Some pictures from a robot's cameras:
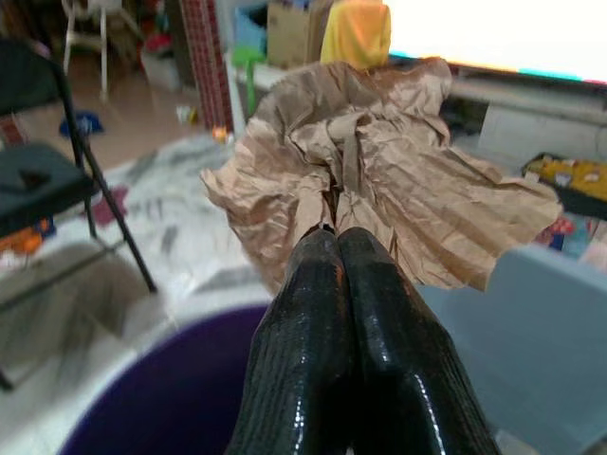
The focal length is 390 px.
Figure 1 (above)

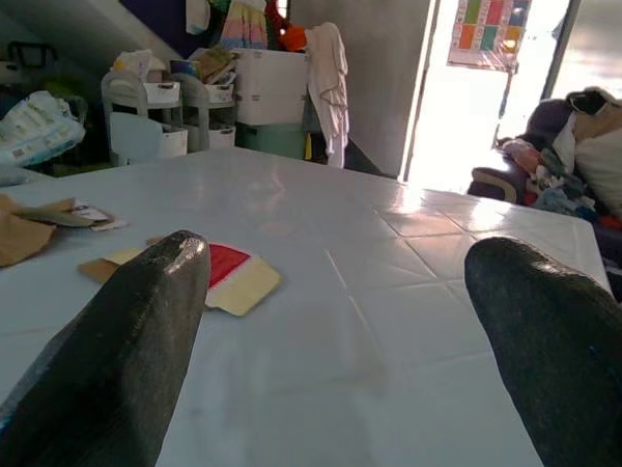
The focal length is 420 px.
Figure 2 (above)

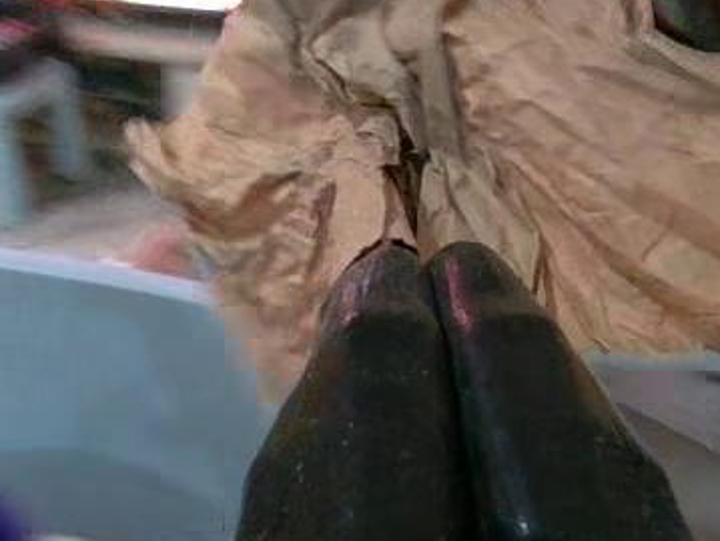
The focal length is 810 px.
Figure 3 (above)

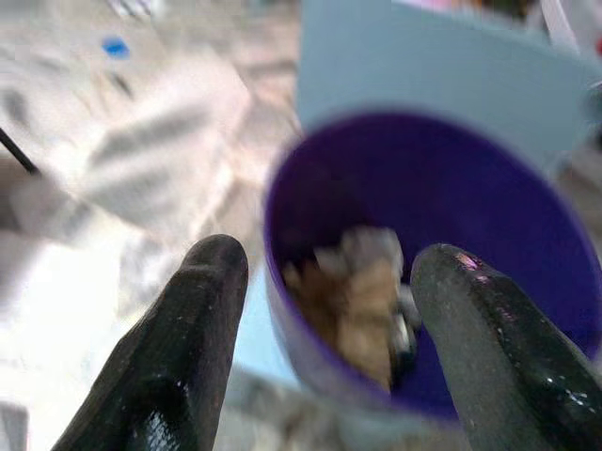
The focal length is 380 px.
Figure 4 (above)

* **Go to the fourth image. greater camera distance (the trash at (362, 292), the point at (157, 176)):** point at (157, 176)
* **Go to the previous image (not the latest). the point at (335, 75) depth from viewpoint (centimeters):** 13.7
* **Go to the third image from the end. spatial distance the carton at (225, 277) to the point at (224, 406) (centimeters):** 13.8
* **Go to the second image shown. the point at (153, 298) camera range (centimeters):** 7.0
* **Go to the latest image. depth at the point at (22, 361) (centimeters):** 73.9
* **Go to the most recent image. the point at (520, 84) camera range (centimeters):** 42.8
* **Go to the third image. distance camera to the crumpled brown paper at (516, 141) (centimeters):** 12.7
